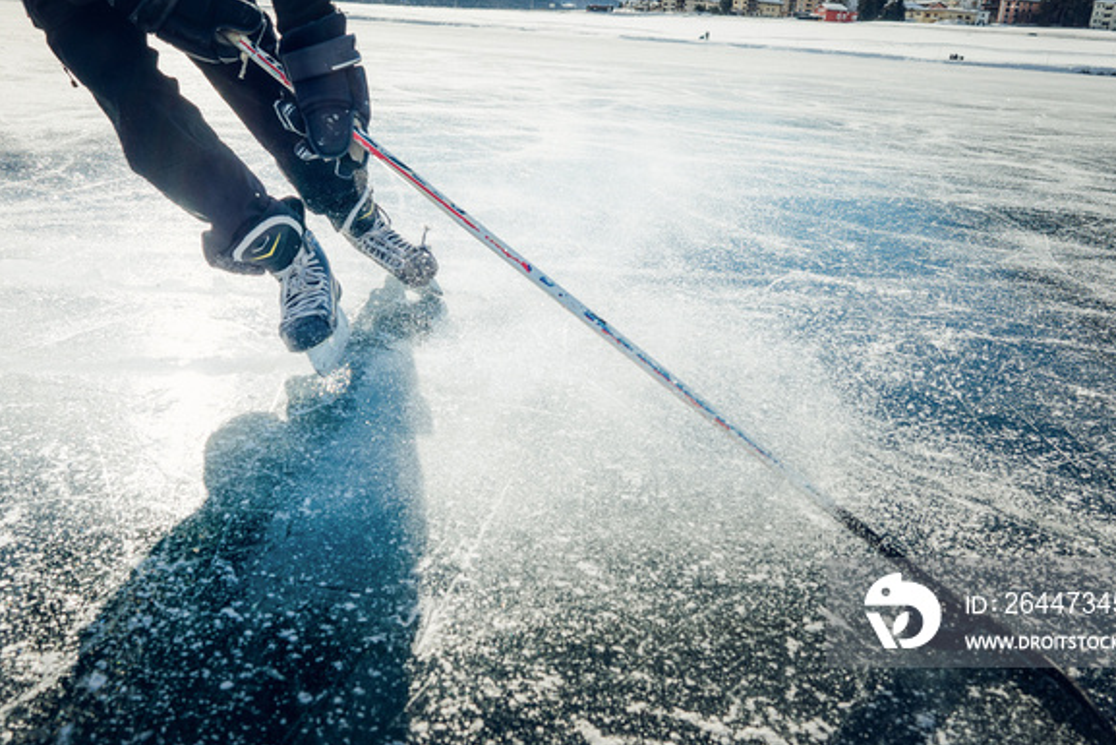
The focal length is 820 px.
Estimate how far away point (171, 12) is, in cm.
113.3
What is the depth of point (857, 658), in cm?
75.0
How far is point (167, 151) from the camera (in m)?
1.158
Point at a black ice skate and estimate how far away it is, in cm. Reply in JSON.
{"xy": [298, 283], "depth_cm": 123.8}
